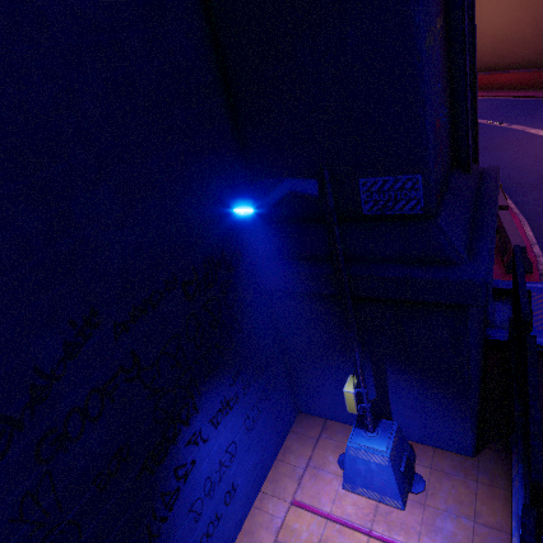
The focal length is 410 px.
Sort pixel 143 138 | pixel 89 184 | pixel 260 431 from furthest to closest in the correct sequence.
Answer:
pixel 260 431
pixel 143 138
pixel 89 184

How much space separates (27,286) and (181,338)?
2.46 meters

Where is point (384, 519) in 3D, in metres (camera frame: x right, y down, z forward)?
(1.81, 4.04, 7.27)

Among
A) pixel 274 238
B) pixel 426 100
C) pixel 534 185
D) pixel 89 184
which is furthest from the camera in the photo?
pixel 534 185

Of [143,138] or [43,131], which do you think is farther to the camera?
[143,138]

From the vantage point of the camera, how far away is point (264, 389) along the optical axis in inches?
317

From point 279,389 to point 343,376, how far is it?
1332mm

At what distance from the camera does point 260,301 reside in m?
7.78

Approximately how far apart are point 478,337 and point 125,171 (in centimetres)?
703

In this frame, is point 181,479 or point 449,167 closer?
point 181,479

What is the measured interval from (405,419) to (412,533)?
70.2 inches

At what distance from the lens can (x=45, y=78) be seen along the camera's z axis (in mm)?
3792

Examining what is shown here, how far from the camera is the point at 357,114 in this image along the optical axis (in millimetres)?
5855

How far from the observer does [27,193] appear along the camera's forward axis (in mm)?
3733

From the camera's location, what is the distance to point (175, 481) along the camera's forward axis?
233 inches

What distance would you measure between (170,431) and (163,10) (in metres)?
5.77

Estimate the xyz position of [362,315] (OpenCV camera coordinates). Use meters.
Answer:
(1.52, 0.72, 7.24)

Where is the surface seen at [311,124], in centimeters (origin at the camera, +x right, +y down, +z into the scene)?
(60, -229, 622)

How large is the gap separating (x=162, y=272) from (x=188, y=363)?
1482mm

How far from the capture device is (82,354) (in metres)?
4.41

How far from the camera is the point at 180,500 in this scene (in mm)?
6037

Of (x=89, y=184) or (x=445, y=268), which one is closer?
(x=89, y=184)

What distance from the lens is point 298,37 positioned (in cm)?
560
